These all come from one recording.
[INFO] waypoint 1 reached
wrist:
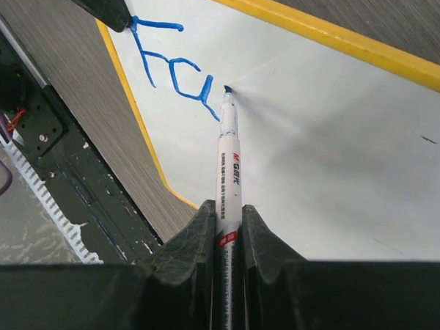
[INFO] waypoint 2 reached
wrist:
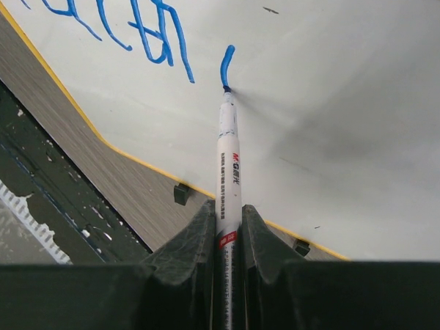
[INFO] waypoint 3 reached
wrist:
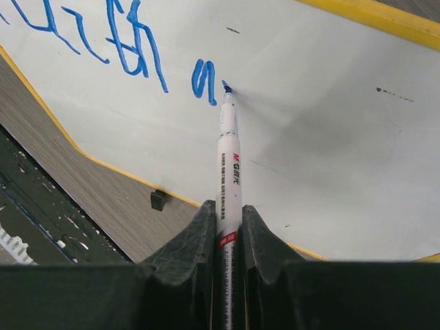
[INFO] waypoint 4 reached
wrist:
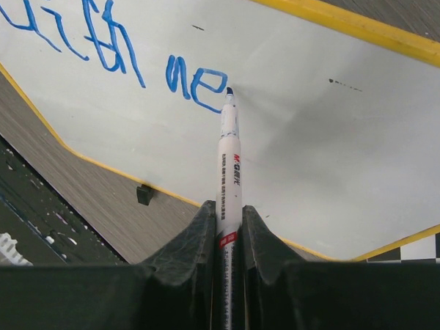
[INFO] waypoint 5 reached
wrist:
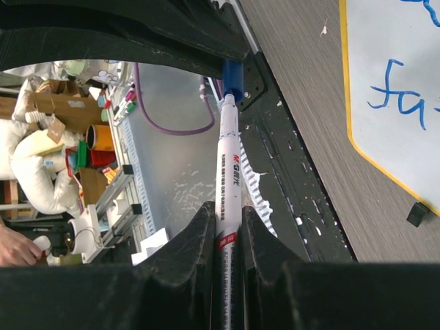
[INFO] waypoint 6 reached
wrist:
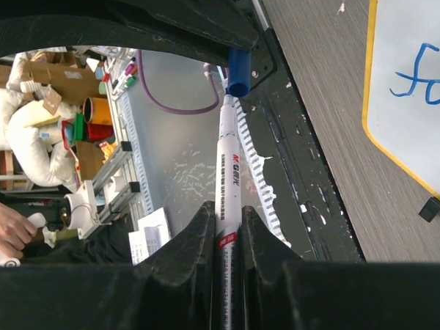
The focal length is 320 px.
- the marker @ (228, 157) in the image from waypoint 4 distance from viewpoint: 133 mm.
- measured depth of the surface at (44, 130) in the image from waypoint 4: 414 mm.
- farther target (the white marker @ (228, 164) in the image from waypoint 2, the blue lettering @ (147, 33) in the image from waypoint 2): The blue lettering.
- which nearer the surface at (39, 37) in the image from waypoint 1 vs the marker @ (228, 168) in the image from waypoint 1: The marker @ (228, 168) in the image from waypoint 1.
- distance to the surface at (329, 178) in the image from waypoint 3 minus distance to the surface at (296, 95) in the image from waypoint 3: 49 mm.
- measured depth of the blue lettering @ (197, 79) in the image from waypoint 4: 173 mm.
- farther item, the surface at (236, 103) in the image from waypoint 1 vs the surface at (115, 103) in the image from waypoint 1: The surface at (115, 103) in the image from waypoint 1.
